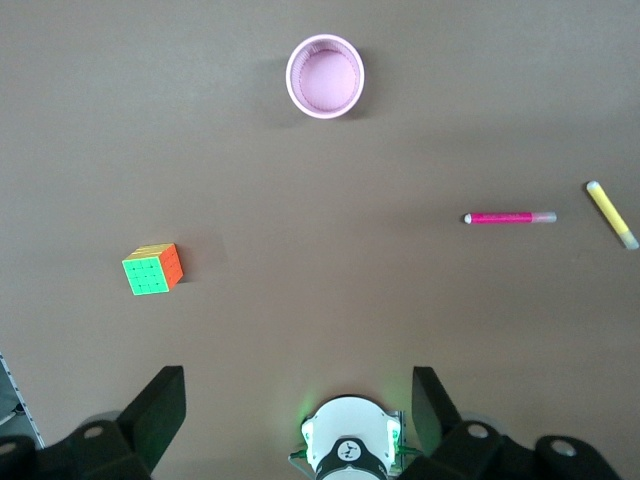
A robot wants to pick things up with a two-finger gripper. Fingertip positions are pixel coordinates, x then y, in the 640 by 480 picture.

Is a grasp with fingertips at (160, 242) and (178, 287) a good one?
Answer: Yes

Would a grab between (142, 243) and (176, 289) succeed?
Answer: Yes

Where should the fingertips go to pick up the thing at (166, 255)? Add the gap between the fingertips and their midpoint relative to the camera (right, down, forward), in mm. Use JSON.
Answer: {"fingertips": [[140, 245], [177, 287]], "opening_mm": 87, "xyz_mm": [-261, 36, 618]}

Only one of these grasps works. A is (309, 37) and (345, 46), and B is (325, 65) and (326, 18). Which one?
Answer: B

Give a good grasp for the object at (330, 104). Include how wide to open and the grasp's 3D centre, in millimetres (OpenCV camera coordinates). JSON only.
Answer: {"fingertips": [[287, 96], [332, 31]], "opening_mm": 90, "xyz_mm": [-16, -216, 465]}

